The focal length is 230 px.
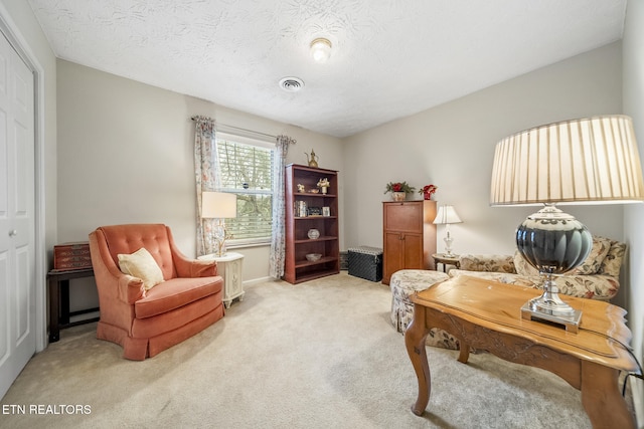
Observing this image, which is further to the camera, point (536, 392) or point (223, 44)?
point (223, 44)

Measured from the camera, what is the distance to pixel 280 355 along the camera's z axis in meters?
1.79

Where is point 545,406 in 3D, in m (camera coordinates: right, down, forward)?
(1.25, 1.07, 1.28)

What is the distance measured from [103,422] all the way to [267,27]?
109 inches

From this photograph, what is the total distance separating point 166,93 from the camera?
9.24 ft

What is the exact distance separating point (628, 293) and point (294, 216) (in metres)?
3.42

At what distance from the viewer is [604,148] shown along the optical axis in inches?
29.7

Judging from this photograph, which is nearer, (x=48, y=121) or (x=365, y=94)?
(x=48, y=121)

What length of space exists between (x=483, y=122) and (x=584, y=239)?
256cm

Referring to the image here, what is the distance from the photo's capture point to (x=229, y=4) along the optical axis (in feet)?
5.45

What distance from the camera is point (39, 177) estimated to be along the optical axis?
1820 millimetres

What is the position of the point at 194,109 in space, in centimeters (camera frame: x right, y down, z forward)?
(-166, -138, 301)

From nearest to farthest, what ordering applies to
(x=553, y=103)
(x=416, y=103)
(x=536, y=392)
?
1. (x=536, y=392)
2. (x=553, y=103)
3. (x=416, y=103)

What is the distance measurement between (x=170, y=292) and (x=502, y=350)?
7.16 feet

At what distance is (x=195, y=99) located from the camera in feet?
9.88

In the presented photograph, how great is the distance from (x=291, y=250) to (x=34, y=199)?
2.62m

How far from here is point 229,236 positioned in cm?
313

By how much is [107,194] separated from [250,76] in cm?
199

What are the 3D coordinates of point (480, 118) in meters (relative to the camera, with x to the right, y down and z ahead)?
(1.99, -1.21, 2.88)

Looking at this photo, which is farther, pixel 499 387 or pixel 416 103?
pixel 416 103

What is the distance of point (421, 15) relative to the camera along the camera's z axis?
1760 mm

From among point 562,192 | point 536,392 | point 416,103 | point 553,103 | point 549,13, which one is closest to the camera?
point 562,192

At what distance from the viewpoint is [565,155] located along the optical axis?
30.9 inches
